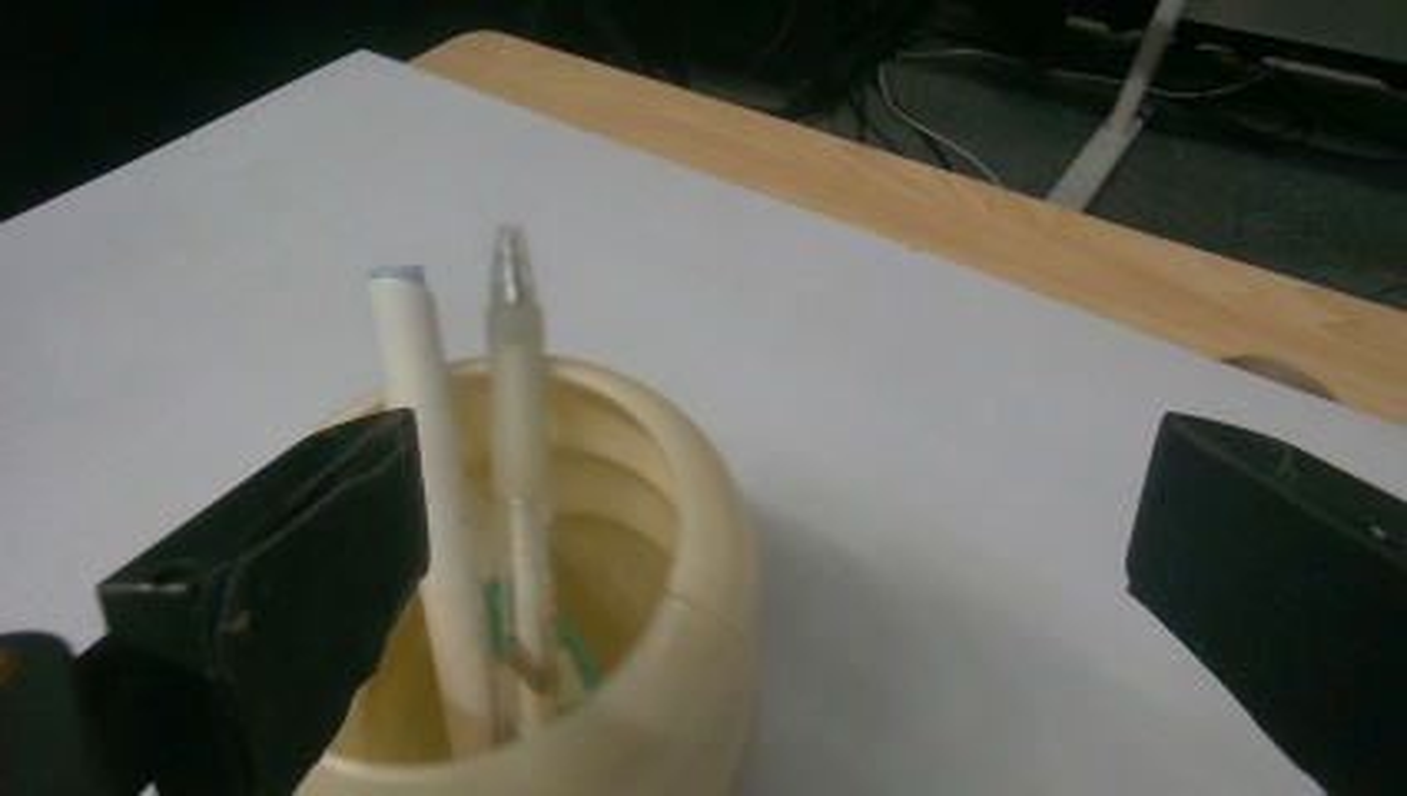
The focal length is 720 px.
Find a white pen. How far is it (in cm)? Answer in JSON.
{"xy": [529, 522], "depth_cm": 14.8}
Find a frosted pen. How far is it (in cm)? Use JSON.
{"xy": [396, 296], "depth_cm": 13.2}
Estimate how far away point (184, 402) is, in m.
0.283
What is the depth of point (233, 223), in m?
0.362
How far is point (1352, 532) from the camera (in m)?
0.062
